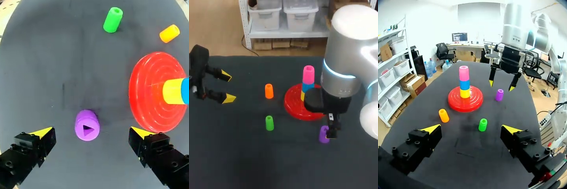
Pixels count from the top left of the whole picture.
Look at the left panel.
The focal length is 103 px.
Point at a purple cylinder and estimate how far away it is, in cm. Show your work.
Pixel: (87, 125)
Endpoints: (74, 125), (99, 125)
Apparent size = 99 − 74 = 25 px
Real size ≈ 2.9 cm
Depth = focal length × real size / apparent size = 103 × 2.9 / 25 = 11.9 cm
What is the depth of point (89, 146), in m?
0.170
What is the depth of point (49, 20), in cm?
16.6
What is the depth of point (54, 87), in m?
0.167
